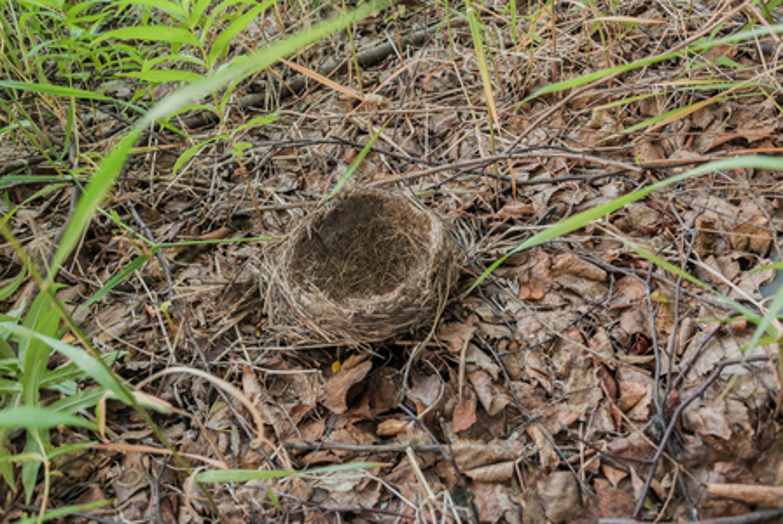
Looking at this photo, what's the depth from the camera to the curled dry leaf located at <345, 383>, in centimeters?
43.0

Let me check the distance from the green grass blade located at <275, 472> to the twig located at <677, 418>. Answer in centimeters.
21.5

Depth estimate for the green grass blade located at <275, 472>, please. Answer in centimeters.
33.5

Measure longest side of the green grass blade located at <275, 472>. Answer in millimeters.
94

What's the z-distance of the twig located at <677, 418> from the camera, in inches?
14.4

